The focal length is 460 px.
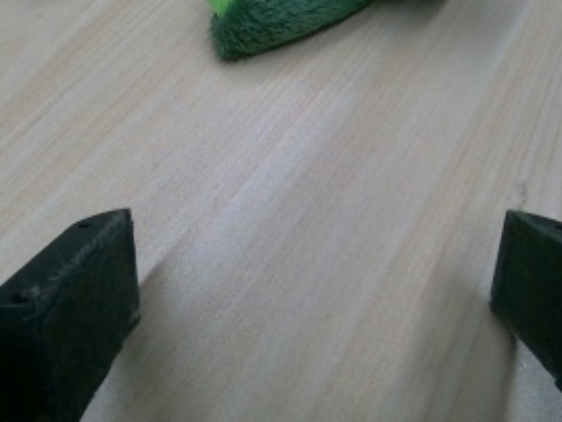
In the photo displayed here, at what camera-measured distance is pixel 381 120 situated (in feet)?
0.419

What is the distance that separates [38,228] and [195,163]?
42mm

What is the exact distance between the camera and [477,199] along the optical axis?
0.117 meters

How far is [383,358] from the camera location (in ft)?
0.324

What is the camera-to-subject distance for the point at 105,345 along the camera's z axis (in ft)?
0.249

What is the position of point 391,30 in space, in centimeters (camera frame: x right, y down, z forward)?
(3.5, -5.8, 14.4)

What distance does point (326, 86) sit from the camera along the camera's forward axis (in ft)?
0.437

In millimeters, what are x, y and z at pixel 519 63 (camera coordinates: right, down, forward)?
(73, -45, 138)

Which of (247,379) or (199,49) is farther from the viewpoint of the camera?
(199,49)

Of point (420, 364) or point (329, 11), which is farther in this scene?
point (329, 11)

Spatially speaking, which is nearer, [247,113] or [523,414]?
[523,414]

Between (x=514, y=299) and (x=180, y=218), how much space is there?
0.076 metres

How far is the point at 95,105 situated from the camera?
0.129m

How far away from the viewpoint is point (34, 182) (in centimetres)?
11.7

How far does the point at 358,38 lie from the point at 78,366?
0.397 feet

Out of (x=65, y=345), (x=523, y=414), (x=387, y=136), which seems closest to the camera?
(x=65, y=345)

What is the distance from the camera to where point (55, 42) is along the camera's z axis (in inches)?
5.54

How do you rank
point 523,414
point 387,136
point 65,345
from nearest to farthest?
point 65,345
point 523,414
point 387,136

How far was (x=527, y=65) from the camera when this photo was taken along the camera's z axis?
0.453ft

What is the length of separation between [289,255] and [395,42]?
79 mm

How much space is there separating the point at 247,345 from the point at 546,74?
0.118m

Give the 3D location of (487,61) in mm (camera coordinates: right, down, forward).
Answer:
(63, -46, 139)

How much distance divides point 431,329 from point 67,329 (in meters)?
0.075
